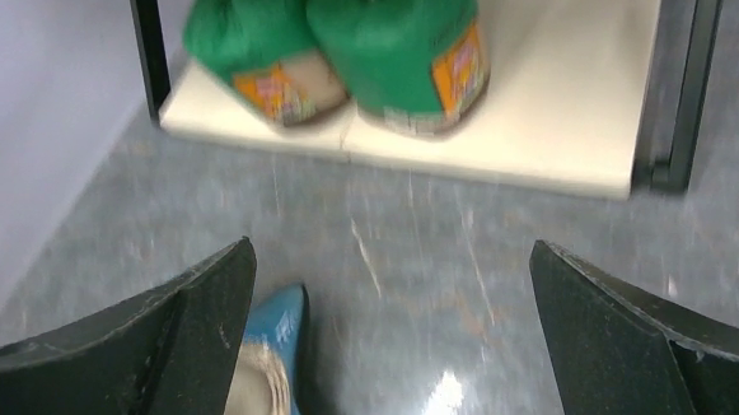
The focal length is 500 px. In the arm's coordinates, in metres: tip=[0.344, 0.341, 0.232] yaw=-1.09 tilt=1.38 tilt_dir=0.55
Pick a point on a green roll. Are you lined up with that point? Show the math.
Green roll: at (402, 42)
Going straight down, the gripper lands at: (507, 366)
Gap right in the picture ≈ -0.022 m
Gap up in the picture ≈ 0.169 m
Picture right, in the arm's axes = (cos(yaw), sin(yaw)) = (cos(-1.09), sin(-1.09)) = (0.462, -0.887)
Picture up, in the arm's axes = (-sin(yaw), cos(yaw)) = (0.887, 0.462)
Move = gap right * picture right + gap up * picture up = -0.022 * (0.462, -0.887) + 0.169 * (0.887, 0.462) = (0.140, 0.098) m
Target = tip + move = (0.344, 0.341) + (0.140, 0.098) = (0.484, 0.439) m
Length of the move = sqrt(0.140^2 + 0.098^2) = 0.171 m
Lined up (within 0.02 m)? 0.171 >= 0.02, so no
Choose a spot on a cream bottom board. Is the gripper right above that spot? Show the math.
Cream bottom board: at (571, 36)
Going straight down, the gripper lands at: (507, 366)
Gap right in the picture ≈ 0.085 m
Gap up in the picture ≈ 0.239 m
Picture right, in the arm's axes = (cos(yaw), sin(yaw)) = (cos(-1.09), sin(-1.09)) = (0.462, -0.887)
Picture up, in the arm's axes = (-sin(yaw), cos(yaw)) = (0.887, 0.462)
Move = gap right * picture right + gap up * picture up = 0.085 * (0.462, -0.887) + 0.239 * (0.887, 0.462) = (0.251, 0.035) m
Target = tip + move = (0.344, 0.341) + (0.251, 0.035) = (0.595, 0.376) m
Length of the move = sqrt(0.251^2 + 0.035^2) = 0.253 m
Lined up (within 0.02 m)? 0.253 >= 0.02, so no
